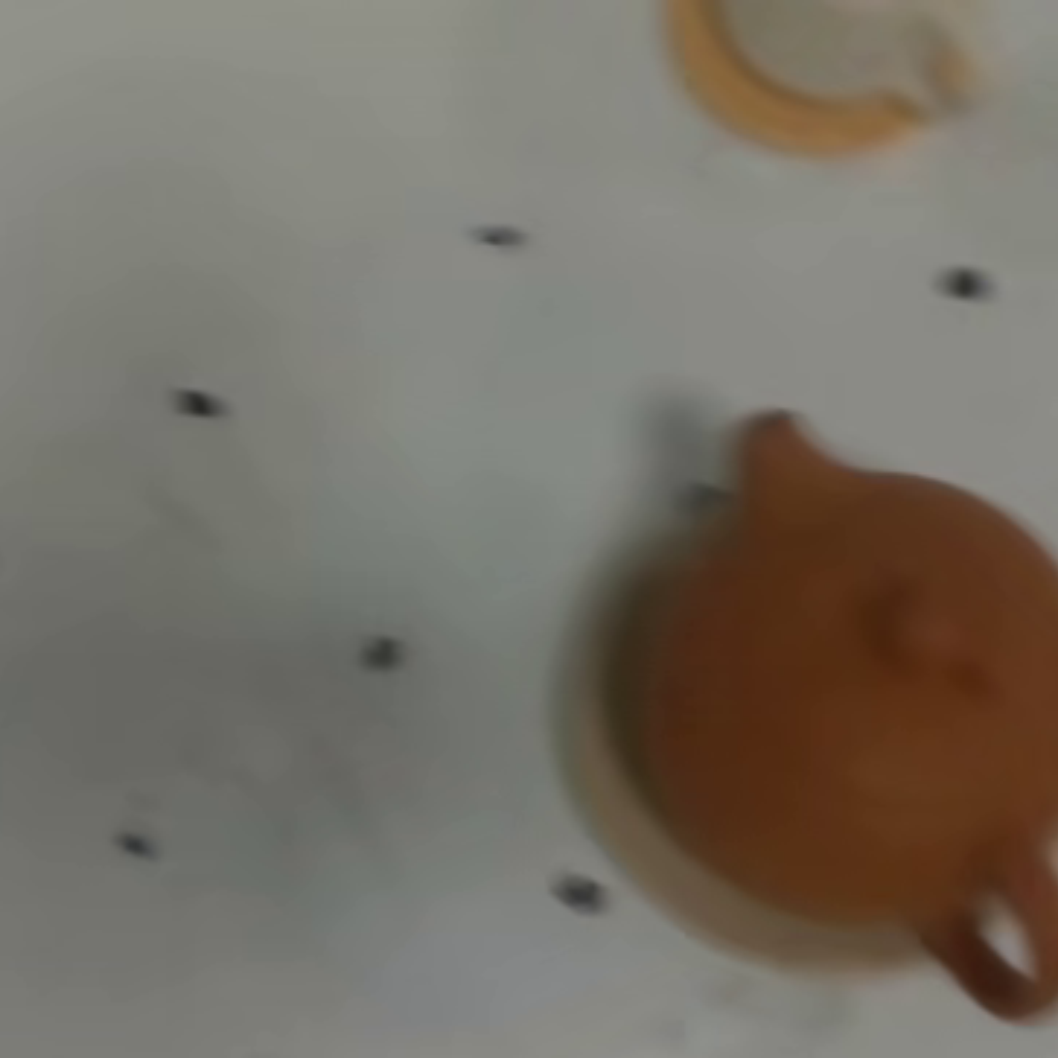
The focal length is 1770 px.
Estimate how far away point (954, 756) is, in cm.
32.0
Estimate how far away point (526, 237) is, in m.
0.415
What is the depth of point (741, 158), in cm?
41.7
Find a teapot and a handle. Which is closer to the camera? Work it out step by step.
Teapot: at (864, 700), depth: about 32.1 cm
Handle: at (1012, 951), depth: about 35.5 cm
Comparison: 32.1 < 35.5
Answer: teapot
